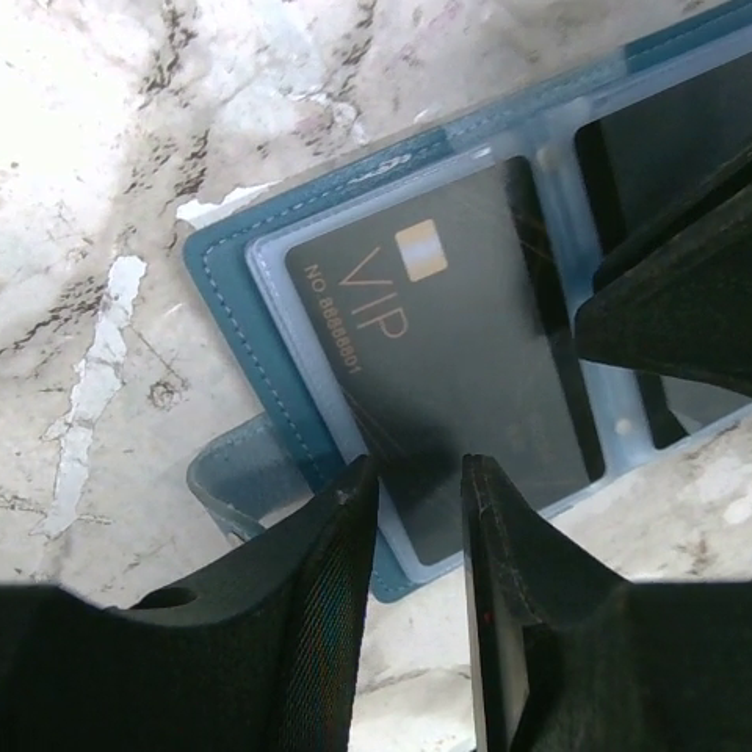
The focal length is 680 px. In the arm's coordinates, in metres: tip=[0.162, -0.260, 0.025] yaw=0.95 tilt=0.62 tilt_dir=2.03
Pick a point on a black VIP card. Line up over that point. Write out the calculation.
Black VIP card: pixel (425, 282)
Spot straight below the gripper: (408, 452)
Gap right in the picture ~ 0.004 m
Gap up in the picture ~ 0.039 m
Picture right, in the arm's axes = (cos(yaw), sin(yaw)) = (cos(0.95), sin(0.95)) = (0.582, 0.813)
Picture up, in the arm's axes = (-sin(yaw), cos(yaw)) = (-0.813, 0.582)
Move = gap right * picture right + gap up * picture up = 0.004 * (0.582, 0.813) + 0.039 * (-0.813, 0.582) = (-0.029, 0.026) m
Target = tip + move = (0.162, -0.260) + (-0.029, 0.026) = (0.133, -0.234) m
Length of the move = sqrt((-0.029)**2 + 0.026**2) = 0.039 m
Lined up already (within 0.02 m)? 0.039 >= 0.02, so no
